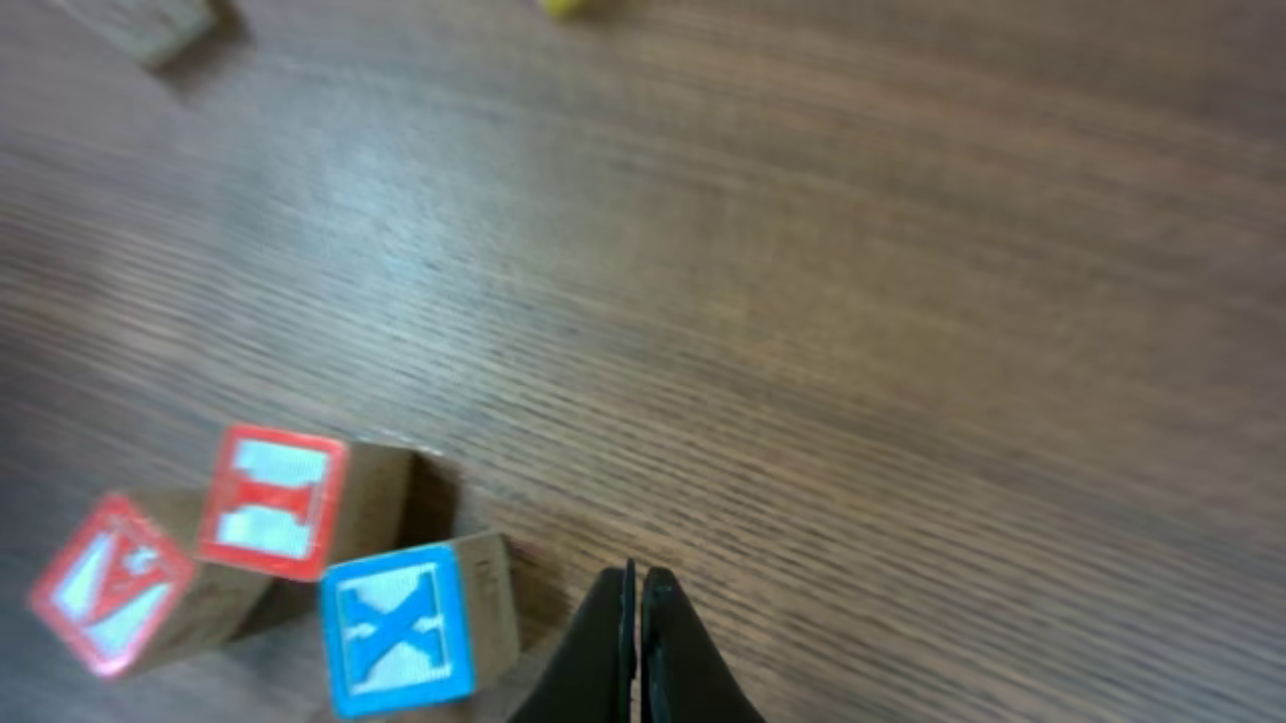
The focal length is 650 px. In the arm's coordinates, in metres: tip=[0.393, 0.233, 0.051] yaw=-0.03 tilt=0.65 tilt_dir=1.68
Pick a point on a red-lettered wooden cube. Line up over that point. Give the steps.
Red-lettered wooden cube: at (306, 499)
Going straight down, the gripper lands at: (664, 560)
Error right in the image ≈ -0.074 m
Error up in the image ≈ 0.014 m
Image right, in the arm's axes = (cos(yaw), sin(yaw)) = (cos(-0.03), sin(-0.03)) = (1.000, -0.030)
Image up, in the arm's axes = (-sin(yaw), cos(yaw)) = (0.030, 1.000)
Move = error right · image right + error up · image up = -0.074 · (1.000, -0.030) + 0.014 · (0.030, 1.000) = (-0.074, 0.016) m
New position = tip + move = (0.393, 0.233) + (-0.074, 0.016) = (0.319, 0.249) m
Distance to move = √((-0.074)² + 0.016²) = 0.076 m
Lined up to begin with (within 0.02 m)? 0.076 ≥ 0.02, so no
